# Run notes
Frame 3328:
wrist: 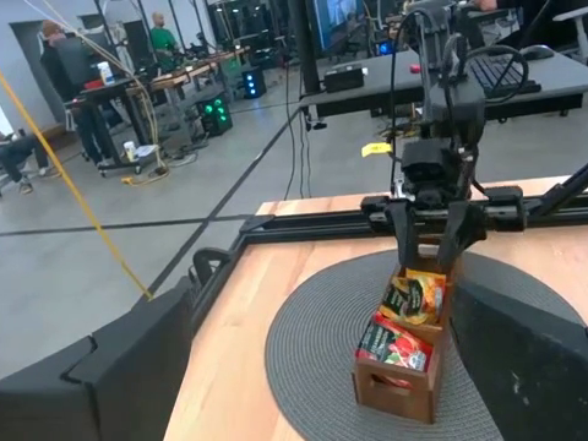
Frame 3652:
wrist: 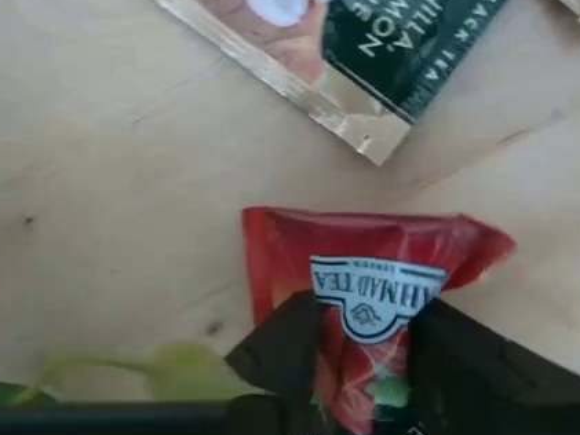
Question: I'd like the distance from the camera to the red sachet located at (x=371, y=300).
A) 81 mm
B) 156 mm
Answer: A

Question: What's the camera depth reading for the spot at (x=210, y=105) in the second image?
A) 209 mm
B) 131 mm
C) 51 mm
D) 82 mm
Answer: D

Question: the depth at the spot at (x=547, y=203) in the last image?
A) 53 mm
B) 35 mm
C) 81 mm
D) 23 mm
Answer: C

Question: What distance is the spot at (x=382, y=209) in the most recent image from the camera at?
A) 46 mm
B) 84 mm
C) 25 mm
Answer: B

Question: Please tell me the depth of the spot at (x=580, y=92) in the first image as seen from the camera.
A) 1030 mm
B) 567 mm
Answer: A

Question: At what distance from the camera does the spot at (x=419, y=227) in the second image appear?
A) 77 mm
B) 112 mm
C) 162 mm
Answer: A

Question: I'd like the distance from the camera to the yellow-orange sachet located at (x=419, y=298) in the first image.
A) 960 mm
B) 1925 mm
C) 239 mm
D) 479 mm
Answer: D

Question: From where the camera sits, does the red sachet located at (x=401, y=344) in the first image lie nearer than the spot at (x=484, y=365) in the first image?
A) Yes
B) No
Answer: B

